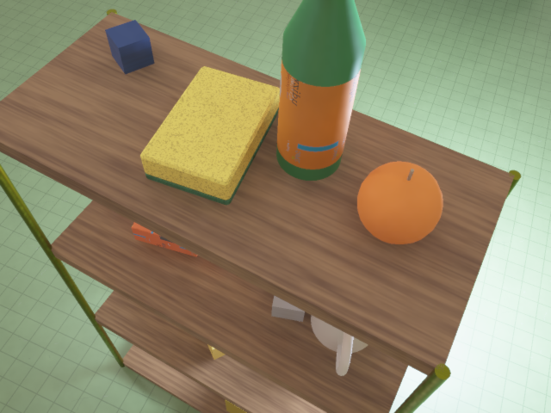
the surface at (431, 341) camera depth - 35 cm
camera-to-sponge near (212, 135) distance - 41 cm
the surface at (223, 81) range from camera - 45 cm
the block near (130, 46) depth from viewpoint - 47 cm
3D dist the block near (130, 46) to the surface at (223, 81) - 10 cm
